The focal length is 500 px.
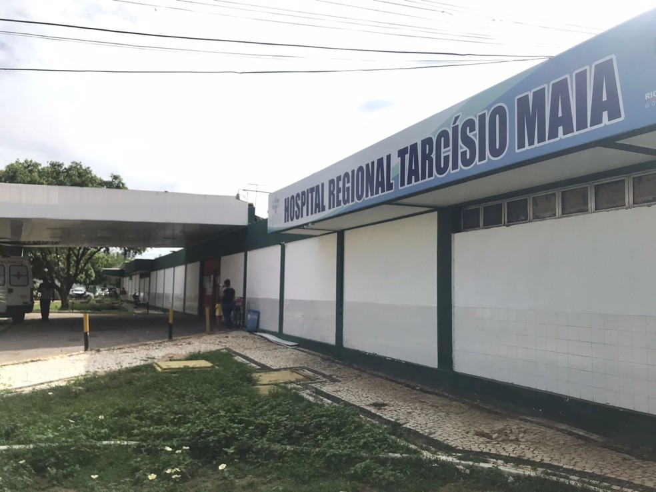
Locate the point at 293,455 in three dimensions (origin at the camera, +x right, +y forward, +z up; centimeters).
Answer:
(-36, 517, -215)

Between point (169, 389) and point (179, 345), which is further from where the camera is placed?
point (179, 345)

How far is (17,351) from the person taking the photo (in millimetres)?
13250

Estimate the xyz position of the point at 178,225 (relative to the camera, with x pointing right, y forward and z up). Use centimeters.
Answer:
(-551, 1855, 75)

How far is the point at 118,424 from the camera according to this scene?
20.2ft

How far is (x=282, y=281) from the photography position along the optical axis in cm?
1501

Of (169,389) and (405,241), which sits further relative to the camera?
(405,241)

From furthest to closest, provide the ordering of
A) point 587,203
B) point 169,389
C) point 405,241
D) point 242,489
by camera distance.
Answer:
1. point 405,241
2. point 169,389
3. point 587,203
4. point 242,489

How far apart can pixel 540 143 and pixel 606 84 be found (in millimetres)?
794

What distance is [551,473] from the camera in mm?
4625

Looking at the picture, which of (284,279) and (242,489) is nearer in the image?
(242,489)

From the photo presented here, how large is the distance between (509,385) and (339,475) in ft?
11.3

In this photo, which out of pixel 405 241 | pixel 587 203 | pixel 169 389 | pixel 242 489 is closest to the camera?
pixel 242 489

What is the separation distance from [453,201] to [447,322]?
6.60 feet

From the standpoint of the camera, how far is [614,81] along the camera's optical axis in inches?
171

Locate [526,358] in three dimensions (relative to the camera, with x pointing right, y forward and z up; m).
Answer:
(2.73, 6.93, -1.54)

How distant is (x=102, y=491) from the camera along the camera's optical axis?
173 inches

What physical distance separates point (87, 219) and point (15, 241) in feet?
42.6

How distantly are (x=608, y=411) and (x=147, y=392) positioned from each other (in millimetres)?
6418

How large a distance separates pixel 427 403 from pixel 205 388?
3452mm

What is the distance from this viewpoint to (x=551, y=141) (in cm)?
489

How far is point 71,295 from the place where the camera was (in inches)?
2167

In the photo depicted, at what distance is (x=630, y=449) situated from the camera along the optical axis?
212 inches
